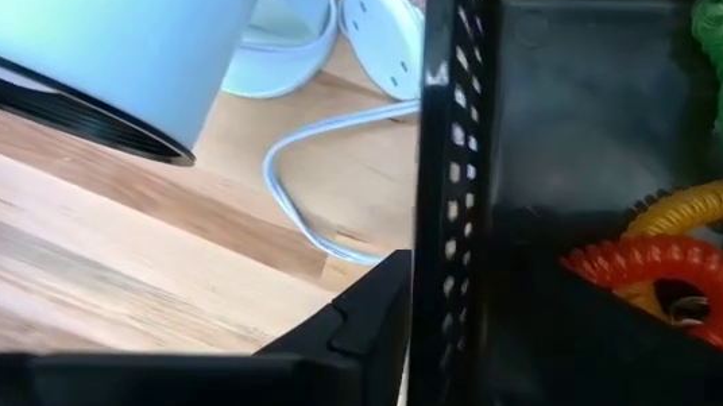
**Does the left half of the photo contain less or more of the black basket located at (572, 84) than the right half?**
less

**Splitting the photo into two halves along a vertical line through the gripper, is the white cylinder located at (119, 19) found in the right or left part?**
left

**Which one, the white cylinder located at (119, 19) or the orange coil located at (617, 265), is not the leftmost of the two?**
the orange coil

